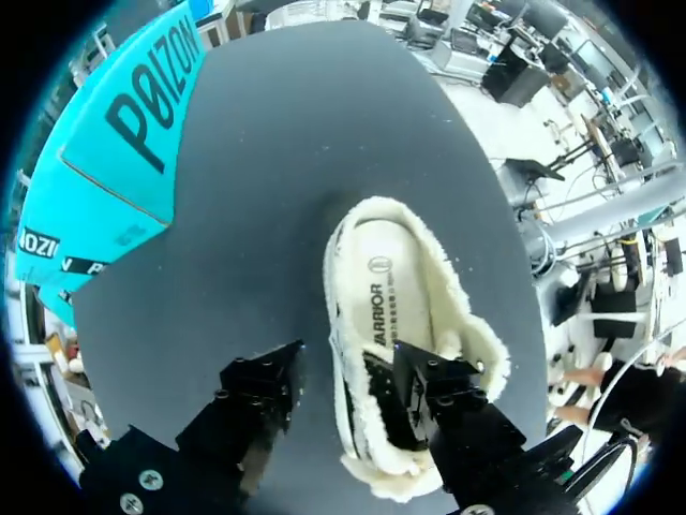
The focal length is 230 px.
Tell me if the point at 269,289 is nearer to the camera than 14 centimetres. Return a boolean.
false
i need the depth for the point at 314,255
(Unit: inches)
About 7.3 inches.
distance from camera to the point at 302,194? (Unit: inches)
Estimated at 7.6 inches.
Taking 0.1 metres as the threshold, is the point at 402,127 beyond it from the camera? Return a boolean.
true
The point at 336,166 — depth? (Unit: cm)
About 20.0 centimetres.
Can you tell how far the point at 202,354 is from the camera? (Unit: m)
Depth: 0.161 metres.
